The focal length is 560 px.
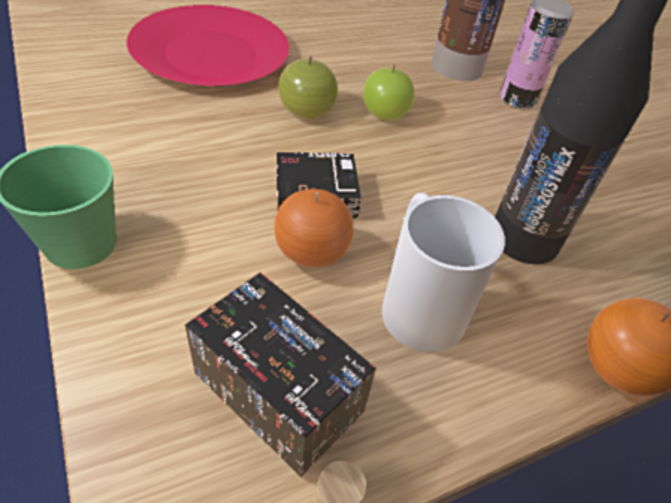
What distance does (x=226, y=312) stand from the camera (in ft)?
1.316

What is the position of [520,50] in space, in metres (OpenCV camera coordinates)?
(0.234, -0.254, 0.688)

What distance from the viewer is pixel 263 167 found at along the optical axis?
614 mm

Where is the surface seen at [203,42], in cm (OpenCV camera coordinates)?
(-17.5, -28.1, 76.5)

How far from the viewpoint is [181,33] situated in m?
0.772

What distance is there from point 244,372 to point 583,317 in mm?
329

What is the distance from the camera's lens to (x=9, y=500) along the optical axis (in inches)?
49.15

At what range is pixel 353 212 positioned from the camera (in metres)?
0.566

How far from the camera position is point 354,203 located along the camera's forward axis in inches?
21.92

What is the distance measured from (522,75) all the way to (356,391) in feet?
1.676

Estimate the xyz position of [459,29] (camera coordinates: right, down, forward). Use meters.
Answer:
(0.164, -0.292, 0.722)

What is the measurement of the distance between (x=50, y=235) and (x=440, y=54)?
0.548 meters

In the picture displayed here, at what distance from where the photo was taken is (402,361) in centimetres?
46.6

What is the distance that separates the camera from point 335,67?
2.504 feet

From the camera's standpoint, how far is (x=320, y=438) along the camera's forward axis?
1.229ft

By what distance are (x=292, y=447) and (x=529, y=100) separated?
0.563m
